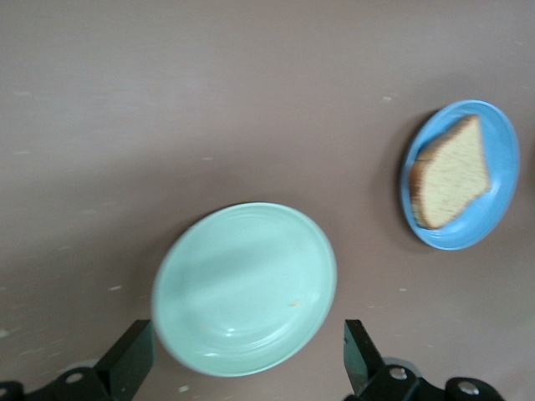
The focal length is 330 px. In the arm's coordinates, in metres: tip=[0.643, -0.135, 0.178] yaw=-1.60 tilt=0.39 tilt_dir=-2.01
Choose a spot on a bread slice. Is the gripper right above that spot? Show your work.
Bread slice: pixel (448, 177)
Where the gripper would land: (198, 231)
Offset right in the picture ≈ 0.296 m
Offset up in the picture ≈ 0.033 m
Picture right, in the arm's axes = (cos(yaw), sin(yaw)) = (cos(-1.60), sin(-1.60)) = (-0.029, -1.000)
Picture up, in the arm's axes = (-sin(yaw), cos(yaw)) = (1.000, -0.029)
Move = offset right × picture right + offset up × picture up = 0.296 × (-0.029, -1.000) + 0.033 × (1.000, -0.029) = (0.024, -0.297) m
Goal = tip + move = (0.643, -0.135) + (0.024, -0.297) = (0.667, -0.432) m
Distance to move = √(0.024² + (-0.297)²) = 0.298 m
Lined up (within 0.02 m)? 0.298 ≥ 0.02, so no
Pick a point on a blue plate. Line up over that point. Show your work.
Blue plate: pixel (480, 217)
Where the gripper would land: (198, 231)
Offset right in the picture ≈ 0.391 m
Offset up in the picture ≈ -0.036 m, ignoring height (the point only appears above the landing spot because of the viewpoint)
Picture right, in the arm's axes = (cos(yaw), sin(yaw)) = (cos(-1.60), sin(-1.60)) = (-0.029, -1.000)
Picture up, in the arm's axes = (-sin(yaw), cos(yaw)) = (1.000, -0.029)
Move = offset right × picture right + offset up × picture up = 0.391 × (-0.029, -1.000) + (-0.036) × (1.000, -0.029) = (-0.047, -0.390) m
Goal = tip + move = (0.643, -0.135) + (-0.047, -0.390) = (0.596, -0.525) m
Distance to move = √((-0.047)² + (-0.390)²) = 0.393 m
Lined up to begin with (within 0.02 m)? 0.393 ≥ 0.02, so no
